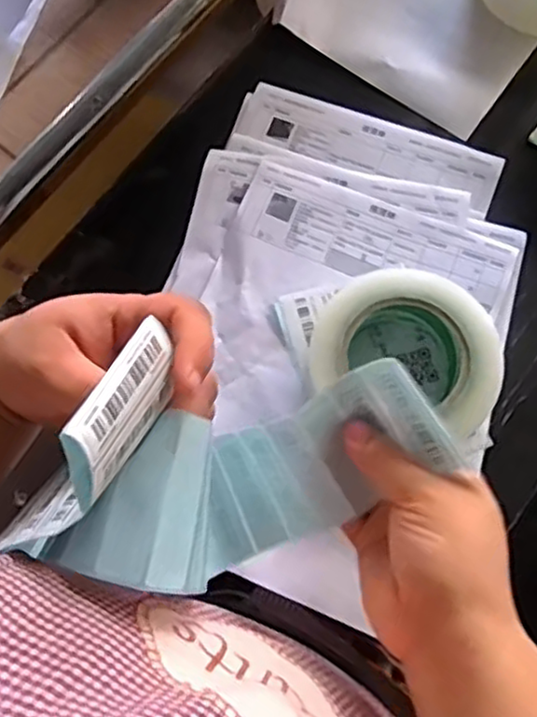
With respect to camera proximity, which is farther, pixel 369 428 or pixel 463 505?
pixel 369 428

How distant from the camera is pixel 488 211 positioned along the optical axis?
1.760 ft

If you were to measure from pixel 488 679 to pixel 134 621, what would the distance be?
14.9 centimetres

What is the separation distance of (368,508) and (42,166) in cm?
32.3

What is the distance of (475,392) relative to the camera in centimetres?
46.4

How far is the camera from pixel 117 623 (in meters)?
0.283

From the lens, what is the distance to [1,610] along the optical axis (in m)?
0.261

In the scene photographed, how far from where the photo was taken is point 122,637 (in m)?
0.276

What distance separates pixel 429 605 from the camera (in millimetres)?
325

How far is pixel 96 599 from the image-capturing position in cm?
29.1

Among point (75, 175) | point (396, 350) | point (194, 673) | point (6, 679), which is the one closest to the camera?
point (6, 679)

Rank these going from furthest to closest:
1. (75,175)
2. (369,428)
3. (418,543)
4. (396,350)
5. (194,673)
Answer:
1. (75,175)
2. (396,350)
3. (369,428)
4. (418,543)
5. (194,673)

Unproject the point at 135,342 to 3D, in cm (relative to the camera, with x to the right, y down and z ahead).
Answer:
(-5.4, -0.7, 27.7)

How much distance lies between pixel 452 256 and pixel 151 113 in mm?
286

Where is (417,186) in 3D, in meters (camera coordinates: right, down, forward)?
(0.118, -0.137, 0.543)

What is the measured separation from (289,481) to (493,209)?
0.286 metres

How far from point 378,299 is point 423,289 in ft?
0.105

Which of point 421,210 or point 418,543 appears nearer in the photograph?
point 418,543

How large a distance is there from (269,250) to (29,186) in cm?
18.3

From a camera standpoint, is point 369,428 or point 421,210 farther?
point 421,210

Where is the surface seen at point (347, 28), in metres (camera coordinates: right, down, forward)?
(0.068, -0.284, 0.575)

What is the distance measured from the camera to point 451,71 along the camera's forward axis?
0.569 m

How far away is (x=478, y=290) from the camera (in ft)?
1.711
